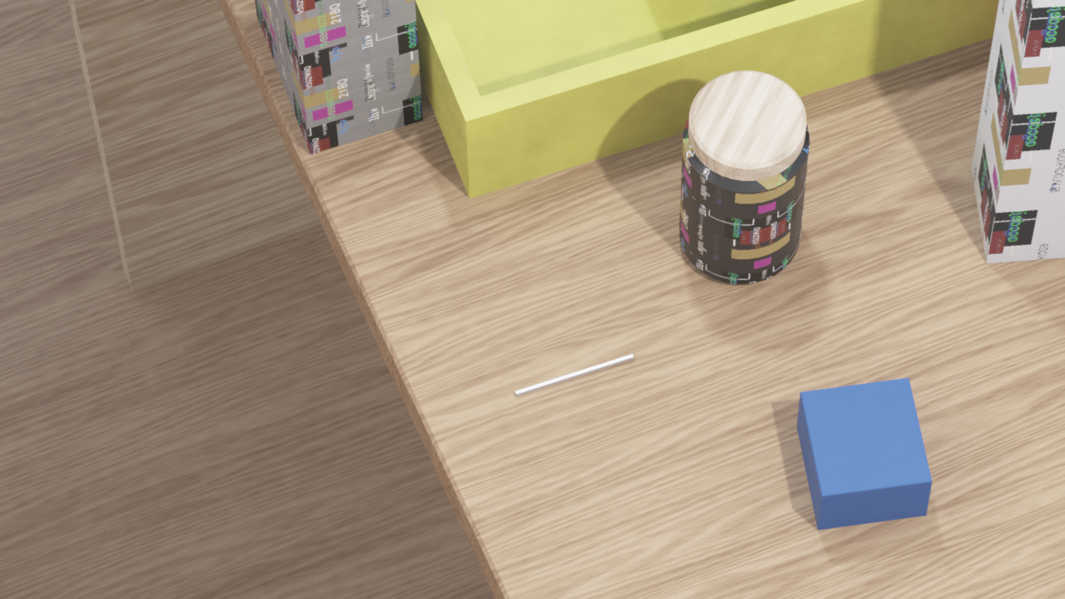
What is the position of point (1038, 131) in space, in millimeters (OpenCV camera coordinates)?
(250, -83, 1868)

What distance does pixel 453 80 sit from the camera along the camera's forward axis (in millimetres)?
1949

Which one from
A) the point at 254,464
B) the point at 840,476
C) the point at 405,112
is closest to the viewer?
the point at 840,476

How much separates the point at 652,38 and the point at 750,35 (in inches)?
3.88

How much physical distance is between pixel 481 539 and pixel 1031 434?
28.5cm

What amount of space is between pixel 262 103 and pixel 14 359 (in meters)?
0.313

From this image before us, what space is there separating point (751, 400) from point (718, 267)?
0.072 m

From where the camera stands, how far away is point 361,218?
1.995m

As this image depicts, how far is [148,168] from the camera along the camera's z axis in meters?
2.935

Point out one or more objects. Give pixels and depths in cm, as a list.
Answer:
- jar (743, 177): 188.0 cm

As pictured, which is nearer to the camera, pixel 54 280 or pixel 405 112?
pixel 405 112

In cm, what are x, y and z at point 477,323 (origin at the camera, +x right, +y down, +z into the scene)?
(-2.9, 1.2, 196.3)

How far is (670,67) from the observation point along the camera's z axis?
77.19 inches

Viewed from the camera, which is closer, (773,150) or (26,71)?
(773,150)

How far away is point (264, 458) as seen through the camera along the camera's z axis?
117.92 inches

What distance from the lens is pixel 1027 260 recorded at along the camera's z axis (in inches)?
77.83

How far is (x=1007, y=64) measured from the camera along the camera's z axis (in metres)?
1.860

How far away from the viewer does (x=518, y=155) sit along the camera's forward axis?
1.981 meters
